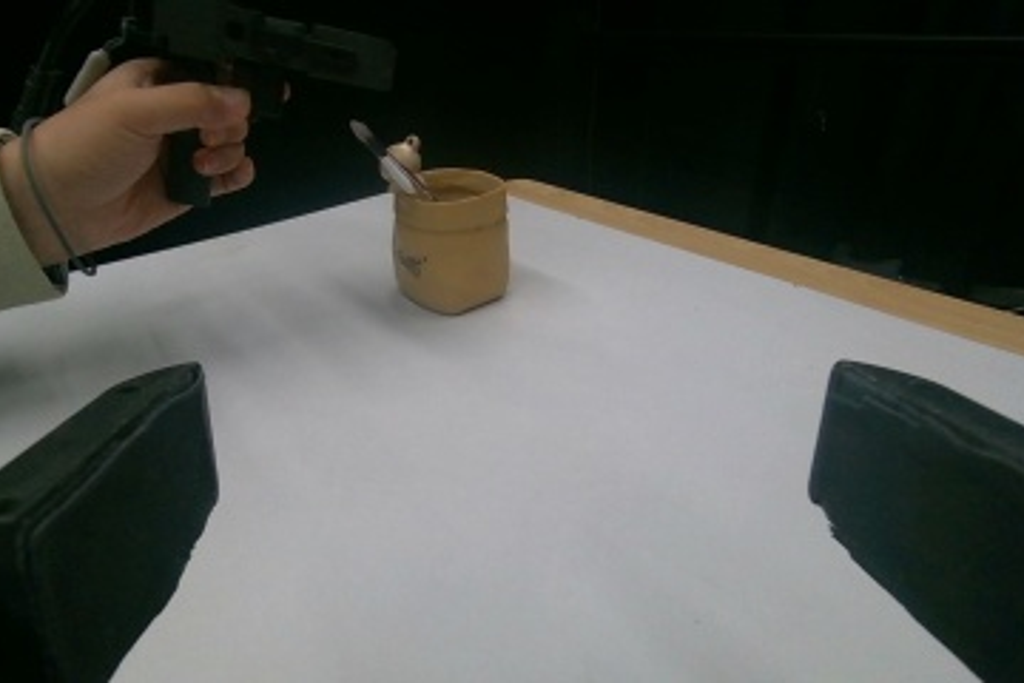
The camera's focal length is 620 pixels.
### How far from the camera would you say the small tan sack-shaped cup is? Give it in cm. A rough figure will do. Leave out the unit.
38

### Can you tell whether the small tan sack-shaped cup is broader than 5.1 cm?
yes

